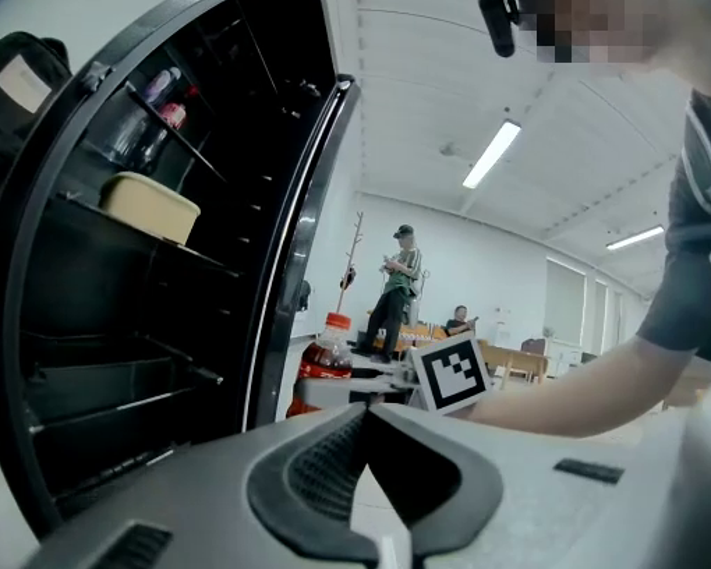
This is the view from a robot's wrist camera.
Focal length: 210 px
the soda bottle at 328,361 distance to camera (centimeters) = 21
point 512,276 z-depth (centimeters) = 336
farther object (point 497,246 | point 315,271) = point 497,246
